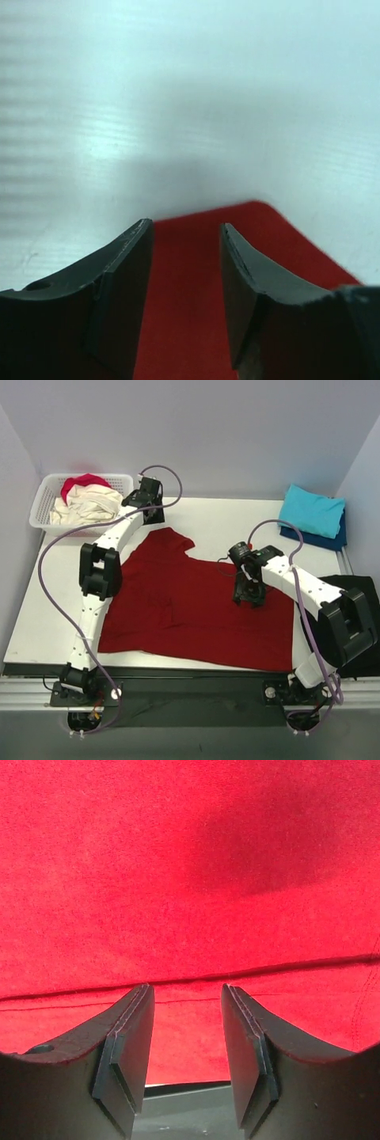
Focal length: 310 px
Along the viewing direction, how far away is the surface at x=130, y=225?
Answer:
approximately 7.5in
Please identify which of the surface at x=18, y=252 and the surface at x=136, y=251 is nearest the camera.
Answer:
the surface at x=136, y=251
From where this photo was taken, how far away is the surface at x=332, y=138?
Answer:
approximately 7.6in
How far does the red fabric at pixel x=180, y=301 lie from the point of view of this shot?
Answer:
approximately 7.9in
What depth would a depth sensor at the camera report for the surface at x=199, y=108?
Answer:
approximately 7.2in
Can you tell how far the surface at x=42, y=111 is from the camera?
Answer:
approximately 6.9in
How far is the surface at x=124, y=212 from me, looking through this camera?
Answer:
approximately 7.4in
